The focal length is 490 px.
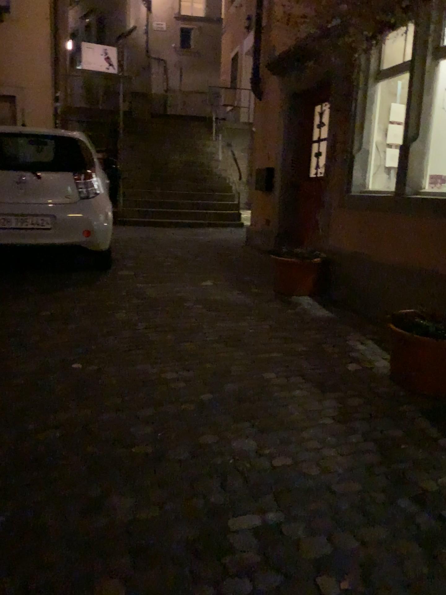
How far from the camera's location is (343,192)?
14.9ft

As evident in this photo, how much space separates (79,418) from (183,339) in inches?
45.5

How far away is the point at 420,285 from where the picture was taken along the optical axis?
10.9ft

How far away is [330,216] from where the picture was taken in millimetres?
4727

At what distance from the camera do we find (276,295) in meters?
4.57

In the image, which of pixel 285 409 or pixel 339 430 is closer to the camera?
pixel 339 430

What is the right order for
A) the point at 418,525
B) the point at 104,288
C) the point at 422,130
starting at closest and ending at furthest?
the point at 418,525
the point at 422,130
the point at 104,288

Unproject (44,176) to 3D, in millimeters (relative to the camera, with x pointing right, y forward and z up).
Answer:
(-1697, 4703, 1090)

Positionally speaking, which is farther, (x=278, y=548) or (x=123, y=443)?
(x=123, y=443)

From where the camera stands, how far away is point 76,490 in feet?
6.29

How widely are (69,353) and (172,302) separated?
1247 millimetres

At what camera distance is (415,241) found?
345 centimetres

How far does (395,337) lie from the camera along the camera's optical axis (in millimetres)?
2816

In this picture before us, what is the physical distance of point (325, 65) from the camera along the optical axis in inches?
166

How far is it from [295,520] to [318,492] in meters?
0.19

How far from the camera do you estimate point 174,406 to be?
2.57m

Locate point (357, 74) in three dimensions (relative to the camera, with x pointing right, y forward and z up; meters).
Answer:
(1.19, 4.33, 1.90)

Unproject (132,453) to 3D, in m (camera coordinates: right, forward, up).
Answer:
(-0.40, 2.18, -0.72)

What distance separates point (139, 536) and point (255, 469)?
0.57 metres

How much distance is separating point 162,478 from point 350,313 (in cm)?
258

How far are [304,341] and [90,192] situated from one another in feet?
8.79

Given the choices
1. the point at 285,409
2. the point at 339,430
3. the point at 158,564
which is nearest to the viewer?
the point at 158,564
